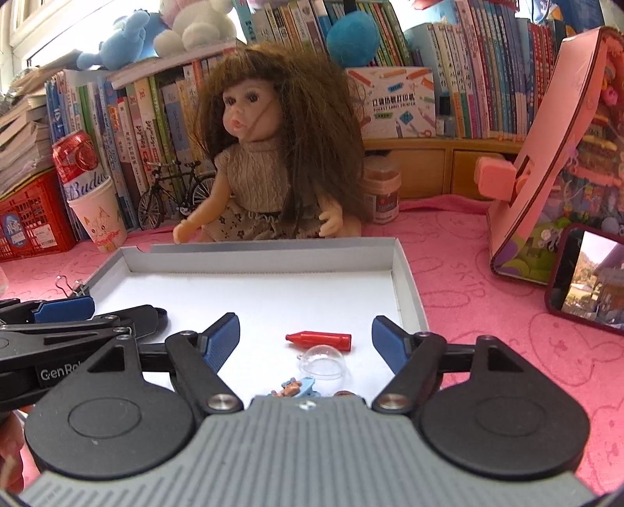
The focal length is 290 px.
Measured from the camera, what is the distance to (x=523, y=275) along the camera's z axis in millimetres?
218

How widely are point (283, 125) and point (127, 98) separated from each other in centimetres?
28.7

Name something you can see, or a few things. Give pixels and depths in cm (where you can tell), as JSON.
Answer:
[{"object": "clear dome", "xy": [321, 362]}, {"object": "phone", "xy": [588, 281]}, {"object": "pink stand", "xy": [546, 155], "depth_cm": 17.4}]

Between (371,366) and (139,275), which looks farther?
(139,275)

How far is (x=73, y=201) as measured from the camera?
11.87 inches

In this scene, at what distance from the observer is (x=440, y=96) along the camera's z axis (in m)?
0.327

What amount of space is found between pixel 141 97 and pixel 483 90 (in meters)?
0.505

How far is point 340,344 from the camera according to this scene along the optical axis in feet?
0.621

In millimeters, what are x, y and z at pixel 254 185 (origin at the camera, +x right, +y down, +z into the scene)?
(-60, -69, 307)

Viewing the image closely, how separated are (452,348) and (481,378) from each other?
24 millimetres

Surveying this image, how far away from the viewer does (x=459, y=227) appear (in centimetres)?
32.4

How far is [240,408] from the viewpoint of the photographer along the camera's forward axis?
0.180ft

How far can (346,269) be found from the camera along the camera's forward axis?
0.264 meters

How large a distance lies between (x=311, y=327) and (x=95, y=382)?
0.567 feet

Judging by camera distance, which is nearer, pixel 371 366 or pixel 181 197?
pixel 371 366

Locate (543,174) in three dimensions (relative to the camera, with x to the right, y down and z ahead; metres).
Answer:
(0.188, -0.059, 0.171)

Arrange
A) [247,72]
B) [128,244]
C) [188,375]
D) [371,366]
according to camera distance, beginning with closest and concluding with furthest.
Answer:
[188,375], [371,366], [247,72], [128,244]

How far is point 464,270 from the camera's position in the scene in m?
0.253
